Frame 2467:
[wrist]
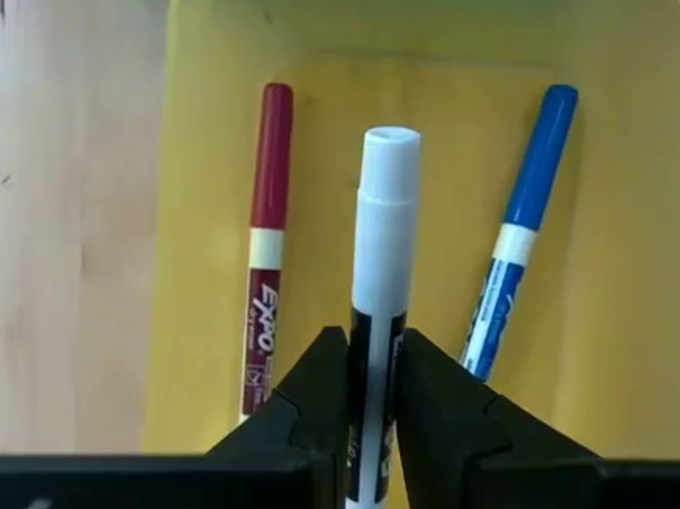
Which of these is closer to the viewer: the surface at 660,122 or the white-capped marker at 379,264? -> The white-capped marker at 379,264.
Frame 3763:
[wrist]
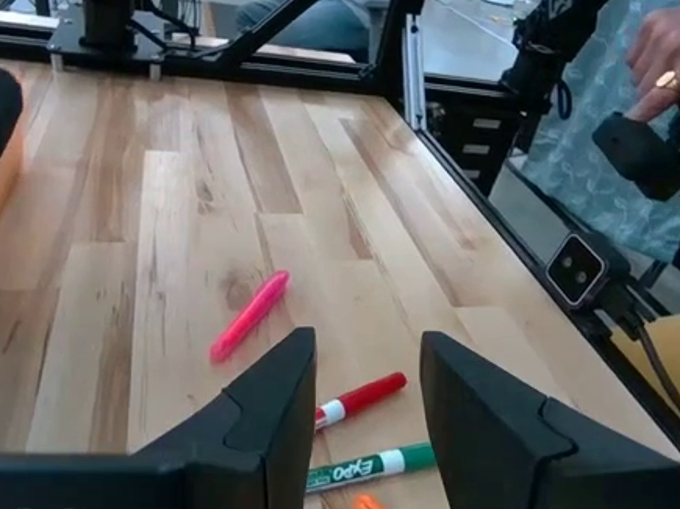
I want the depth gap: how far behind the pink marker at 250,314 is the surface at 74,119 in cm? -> 18 centimetres.
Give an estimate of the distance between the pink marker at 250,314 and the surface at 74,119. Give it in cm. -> 32 centimetres.
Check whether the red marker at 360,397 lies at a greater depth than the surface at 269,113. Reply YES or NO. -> NO.
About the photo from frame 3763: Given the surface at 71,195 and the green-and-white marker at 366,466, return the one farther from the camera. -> The surface at 71,195.
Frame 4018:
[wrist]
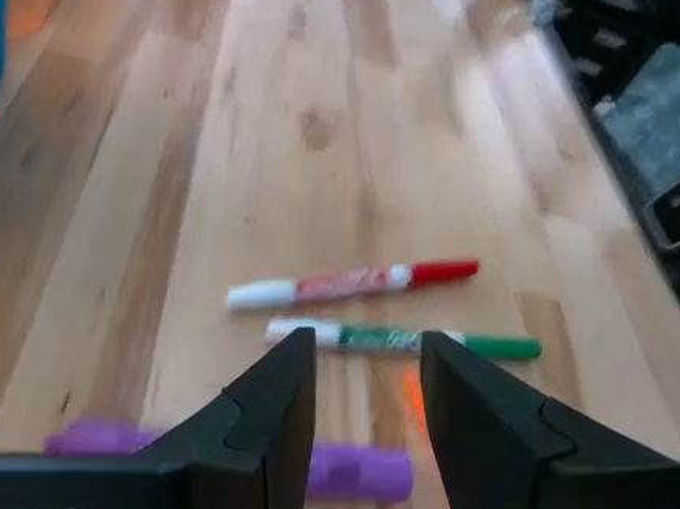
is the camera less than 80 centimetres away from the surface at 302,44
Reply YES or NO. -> YES.
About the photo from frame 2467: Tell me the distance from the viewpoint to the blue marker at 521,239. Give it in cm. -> 15 centimetres.
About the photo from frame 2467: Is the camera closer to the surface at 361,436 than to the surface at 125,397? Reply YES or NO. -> YES.
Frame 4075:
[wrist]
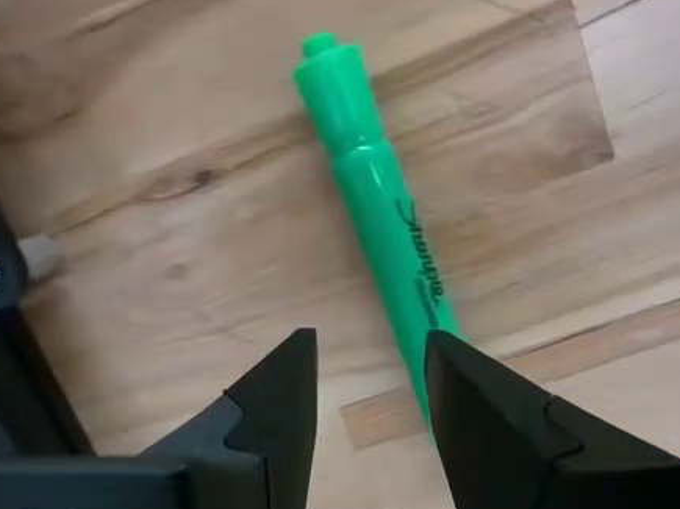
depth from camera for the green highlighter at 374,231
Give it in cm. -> 13 centimetres.
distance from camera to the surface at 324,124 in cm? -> 13 centimetres.
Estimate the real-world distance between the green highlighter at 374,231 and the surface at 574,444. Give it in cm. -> 8 centimetres.
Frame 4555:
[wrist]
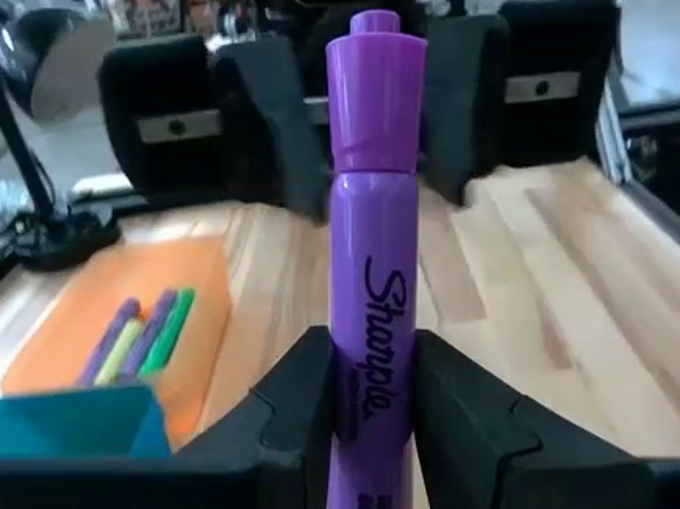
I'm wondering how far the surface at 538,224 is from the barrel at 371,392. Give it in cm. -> 48 centimetres.
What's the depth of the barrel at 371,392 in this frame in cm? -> 9 centimetres.
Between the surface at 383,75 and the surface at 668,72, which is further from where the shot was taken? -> The surface at 668,72.
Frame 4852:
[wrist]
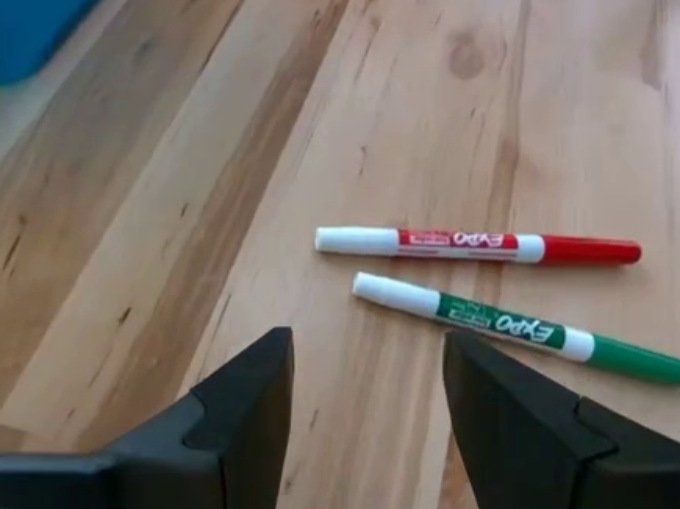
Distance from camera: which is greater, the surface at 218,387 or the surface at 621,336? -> The surface at 621,336.
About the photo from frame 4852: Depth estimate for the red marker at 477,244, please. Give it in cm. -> 19 centimetres.
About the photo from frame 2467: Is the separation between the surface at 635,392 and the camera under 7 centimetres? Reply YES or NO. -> NO.
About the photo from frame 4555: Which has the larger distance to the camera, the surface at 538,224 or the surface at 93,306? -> The surface at 538,224.
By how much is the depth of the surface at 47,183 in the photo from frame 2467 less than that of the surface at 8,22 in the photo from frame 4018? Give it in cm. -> 10 centimetres.
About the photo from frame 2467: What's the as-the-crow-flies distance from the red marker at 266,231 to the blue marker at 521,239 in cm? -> 7 centimetres.
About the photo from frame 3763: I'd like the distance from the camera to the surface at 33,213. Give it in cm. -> 37 centimetres.
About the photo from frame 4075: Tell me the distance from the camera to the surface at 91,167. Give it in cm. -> 15 centimetres.
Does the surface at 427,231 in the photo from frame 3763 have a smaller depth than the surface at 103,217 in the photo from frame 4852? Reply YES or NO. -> NO.
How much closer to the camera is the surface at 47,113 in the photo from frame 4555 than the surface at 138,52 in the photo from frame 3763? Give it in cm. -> 11 centimetres.
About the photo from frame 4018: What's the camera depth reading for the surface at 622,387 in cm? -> 27 centimetres.
